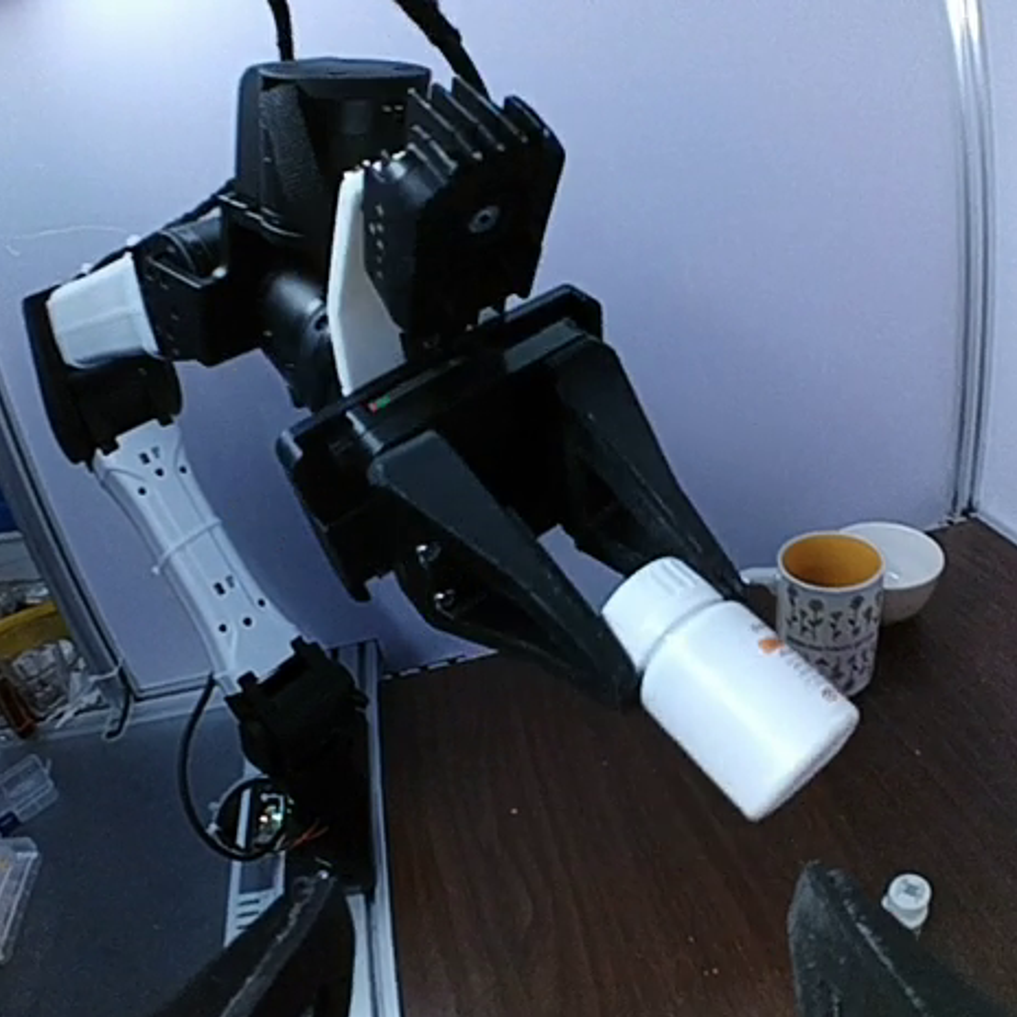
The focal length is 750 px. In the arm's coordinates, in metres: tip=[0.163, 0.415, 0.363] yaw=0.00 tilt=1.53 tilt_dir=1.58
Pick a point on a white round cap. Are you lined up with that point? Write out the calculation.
White round cap: at (663, 592)
Going straight down, the gripper lands: below the picture
Gap right in the picture ≈ 0.022 m
Gap up in the picture ≈ 0.082 m
Picture right, in the arm's axes = (cos(yaw), sin(yaw)) = (cos(0.00), sin(0.00)) = (1.000, 0.000)
Picture up, in the arm's axes = (-sin(yaw), cos(yaw)) = (0.000, 1.000)
Move = gap right × picture right + gap up × picture up = 0.022 × (1.000, 0.000) + 0.082 × (0.000, 1.000) = (0.022, 0.082) m
Goal = tip + move = (0.163, 0.415) + (0.022, 0.082) = (0.185, 0.497) m
Distance to move = √(0.022² + 0.082²) = 0.085 m
Lined up (within 0.02 m)? 0.085 ≥ 0.02, so no
